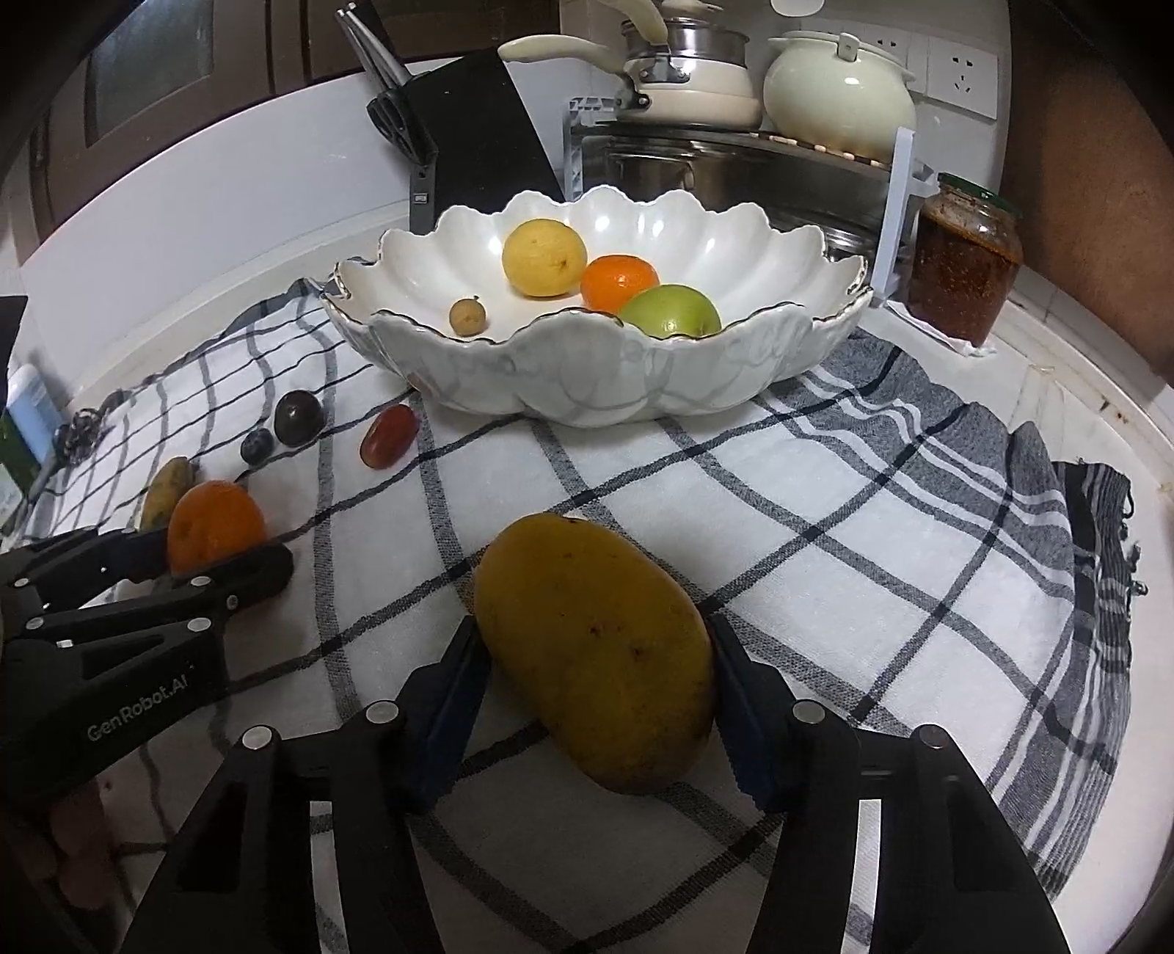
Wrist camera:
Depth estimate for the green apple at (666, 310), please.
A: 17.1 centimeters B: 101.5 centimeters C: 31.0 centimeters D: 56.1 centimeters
A
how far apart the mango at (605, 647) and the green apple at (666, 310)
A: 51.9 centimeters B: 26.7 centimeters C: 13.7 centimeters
C
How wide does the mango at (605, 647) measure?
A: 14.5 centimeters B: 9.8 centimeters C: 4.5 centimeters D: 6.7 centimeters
C
